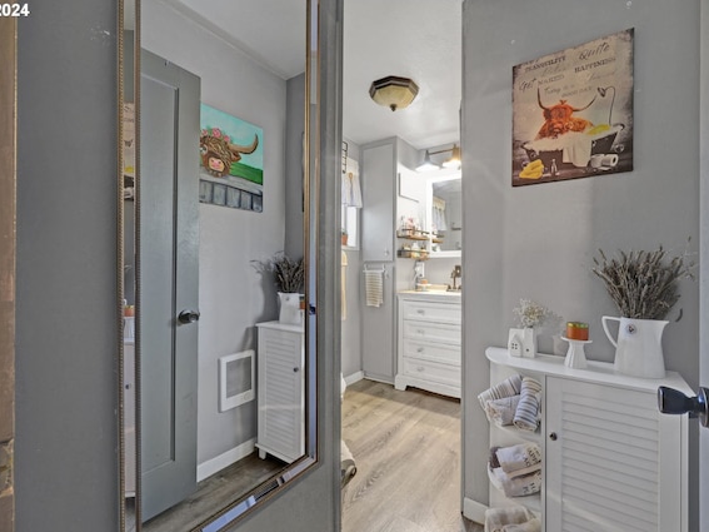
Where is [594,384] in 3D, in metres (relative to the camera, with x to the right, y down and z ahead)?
(0.87, 0.43, 1.19)

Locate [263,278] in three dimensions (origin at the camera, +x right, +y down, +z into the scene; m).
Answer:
(-0.21, 0.03, 0.81)

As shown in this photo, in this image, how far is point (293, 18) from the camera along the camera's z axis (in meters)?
0.84

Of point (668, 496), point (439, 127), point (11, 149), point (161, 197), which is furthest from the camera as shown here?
point (439, 127)

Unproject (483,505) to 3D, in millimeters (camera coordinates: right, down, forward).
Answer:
(627, 1156, 1621)

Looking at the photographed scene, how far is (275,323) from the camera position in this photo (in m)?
0.84

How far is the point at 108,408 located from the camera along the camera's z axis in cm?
49

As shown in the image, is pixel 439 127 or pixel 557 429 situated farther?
pixel 439 127

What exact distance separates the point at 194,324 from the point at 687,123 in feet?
5.82

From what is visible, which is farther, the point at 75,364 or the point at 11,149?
the point at 75,364

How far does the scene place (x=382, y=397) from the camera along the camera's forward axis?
10.6 feet

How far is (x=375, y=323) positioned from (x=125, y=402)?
3.21m

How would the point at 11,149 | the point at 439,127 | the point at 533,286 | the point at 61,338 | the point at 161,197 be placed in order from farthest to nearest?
the point at 439,127 → the point at 533,286 → the point at 161,197 → the point at 61,338 → the point at 11,149

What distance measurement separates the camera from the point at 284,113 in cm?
84

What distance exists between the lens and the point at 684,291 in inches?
47.9

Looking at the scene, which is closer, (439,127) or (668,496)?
(668,496)

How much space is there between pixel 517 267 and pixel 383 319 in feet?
7.04

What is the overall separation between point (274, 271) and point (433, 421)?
2415 mm

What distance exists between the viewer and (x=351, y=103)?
113 inches

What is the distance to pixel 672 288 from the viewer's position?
1235 millimetres

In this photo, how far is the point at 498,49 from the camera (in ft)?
5.35

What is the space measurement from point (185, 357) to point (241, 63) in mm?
627

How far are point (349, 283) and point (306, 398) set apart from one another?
276cm
